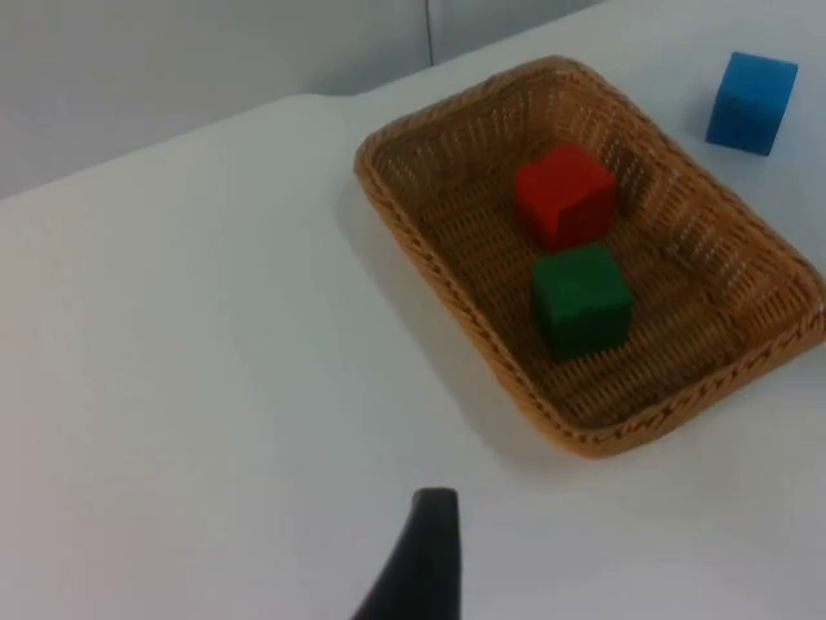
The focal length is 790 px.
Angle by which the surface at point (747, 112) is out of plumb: 0°
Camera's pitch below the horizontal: 55°
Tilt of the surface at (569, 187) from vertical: 89°
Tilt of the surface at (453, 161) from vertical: 22°
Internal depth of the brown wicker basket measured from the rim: 5.6 centimeters
